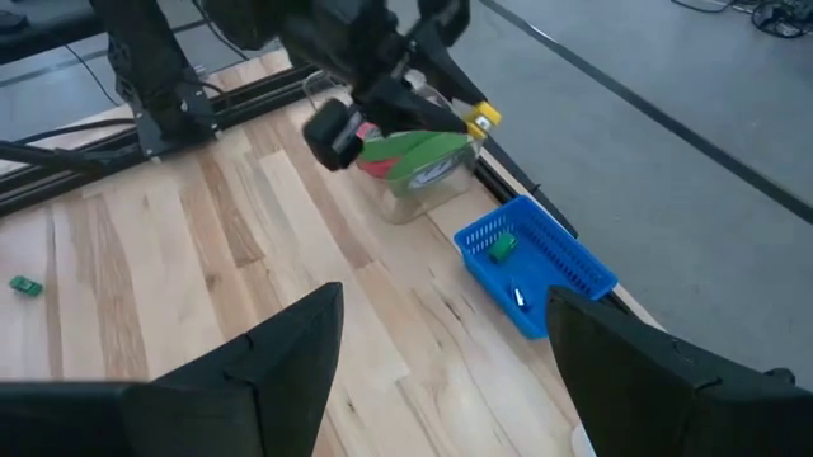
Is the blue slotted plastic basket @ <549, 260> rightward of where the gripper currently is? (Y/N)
Y.
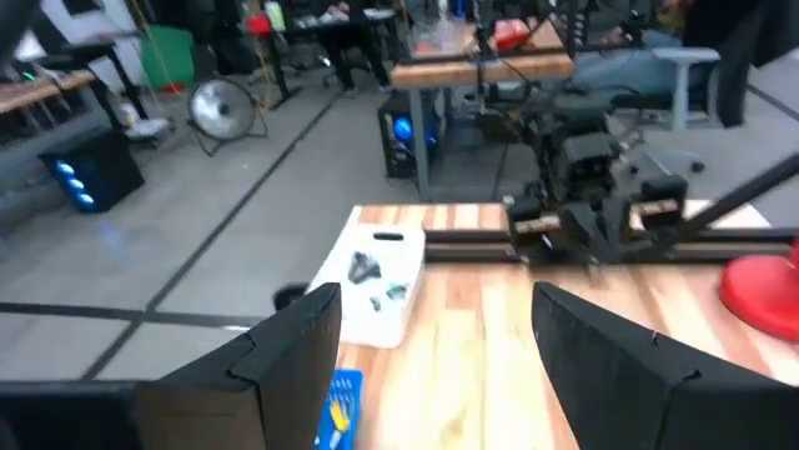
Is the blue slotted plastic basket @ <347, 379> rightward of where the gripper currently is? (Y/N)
N.
